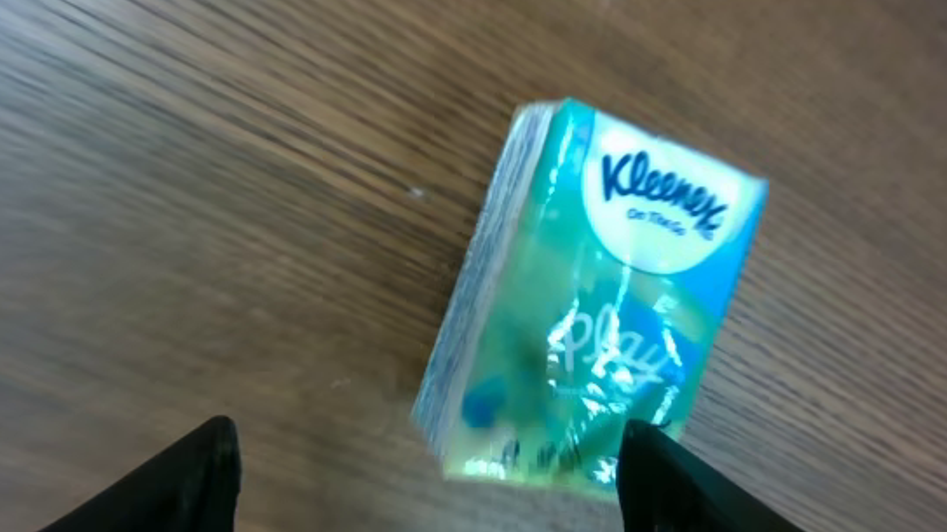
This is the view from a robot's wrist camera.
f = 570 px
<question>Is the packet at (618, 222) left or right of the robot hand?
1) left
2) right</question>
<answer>2</answer>
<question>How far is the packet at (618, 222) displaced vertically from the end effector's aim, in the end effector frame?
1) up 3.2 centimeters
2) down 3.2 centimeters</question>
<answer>1</answer>
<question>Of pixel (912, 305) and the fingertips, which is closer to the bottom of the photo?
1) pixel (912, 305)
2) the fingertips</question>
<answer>2</answer>
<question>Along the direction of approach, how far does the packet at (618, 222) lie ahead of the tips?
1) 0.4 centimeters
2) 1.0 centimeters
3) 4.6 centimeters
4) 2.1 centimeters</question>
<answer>4</answer>
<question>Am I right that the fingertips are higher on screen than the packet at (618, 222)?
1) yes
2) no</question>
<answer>2</answer>
